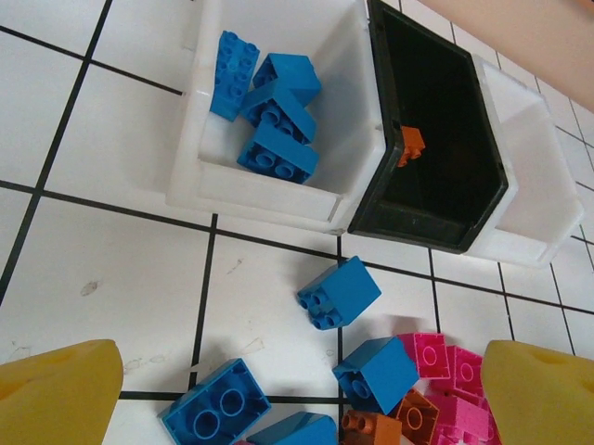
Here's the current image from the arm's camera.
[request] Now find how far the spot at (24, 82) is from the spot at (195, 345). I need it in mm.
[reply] 187 mm
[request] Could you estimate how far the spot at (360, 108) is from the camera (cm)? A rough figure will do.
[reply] 25 cm
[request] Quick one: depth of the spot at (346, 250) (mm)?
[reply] 290 mm
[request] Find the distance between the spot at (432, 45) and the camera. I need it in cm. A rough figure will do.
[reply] 32 cm
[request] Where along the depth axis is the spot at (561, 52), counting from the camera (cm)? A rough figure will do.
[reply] 58 cm
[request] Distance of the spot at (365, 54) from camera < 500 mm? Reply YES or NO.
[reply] YES
